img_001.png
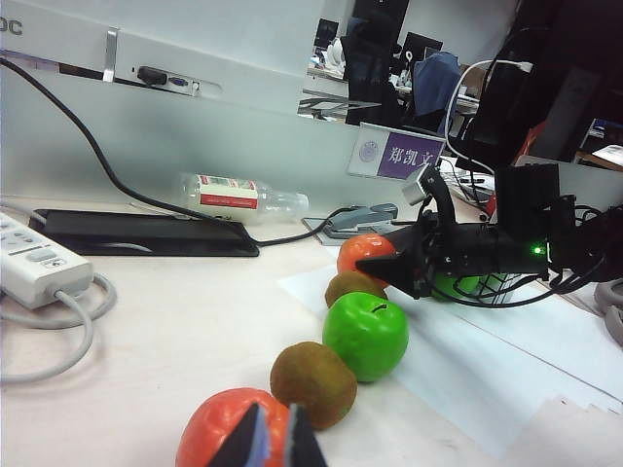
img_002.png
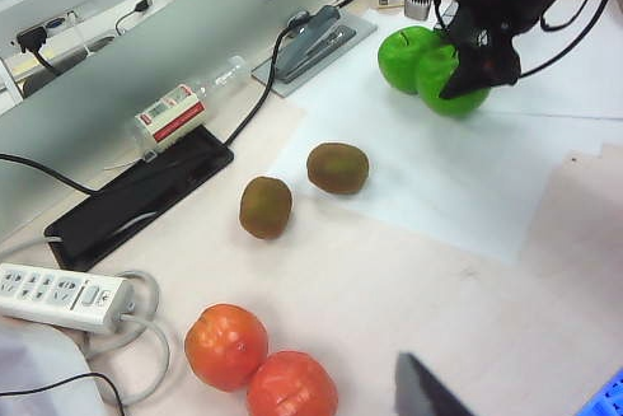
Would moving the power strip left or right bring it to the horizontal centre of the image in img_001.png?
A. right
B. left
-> A
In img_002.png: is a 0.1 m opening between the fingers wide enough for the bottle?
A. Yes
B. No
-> A
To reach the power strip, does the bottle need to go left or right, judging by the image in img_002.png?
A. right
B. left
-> B
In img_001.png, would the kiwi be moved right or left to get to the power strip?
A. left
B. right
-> A
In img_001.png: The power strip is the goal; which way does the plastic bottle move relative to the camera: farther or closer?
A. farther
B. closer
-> B
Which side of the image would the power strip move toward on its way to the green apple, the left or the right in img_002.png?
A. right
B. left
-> A
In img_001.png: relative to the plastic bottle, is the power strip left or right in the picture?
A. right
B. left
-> B
